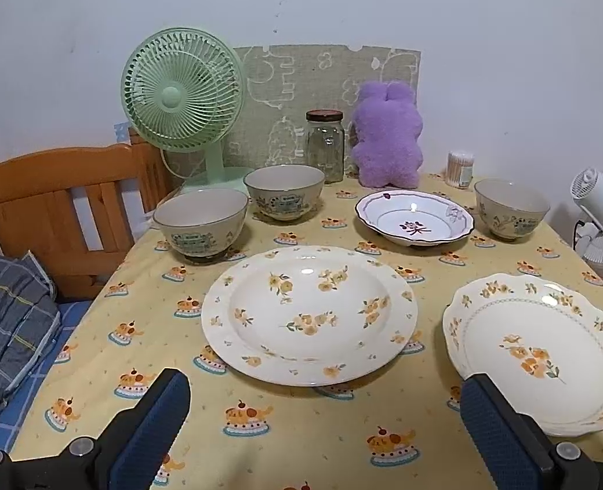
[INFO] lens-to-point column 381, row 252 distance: 47 centimetres
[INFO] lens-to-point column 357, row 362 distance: 26 centimetres
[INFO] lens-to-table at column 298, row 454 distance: 23 centimetres
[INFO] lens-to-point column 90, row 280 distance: 91 centimetres
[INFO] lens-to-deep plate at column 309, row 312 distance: 36 centimetres
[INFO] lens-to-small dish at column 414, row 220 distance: 54 centimetres
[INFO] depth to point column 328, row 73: 68 centimetres
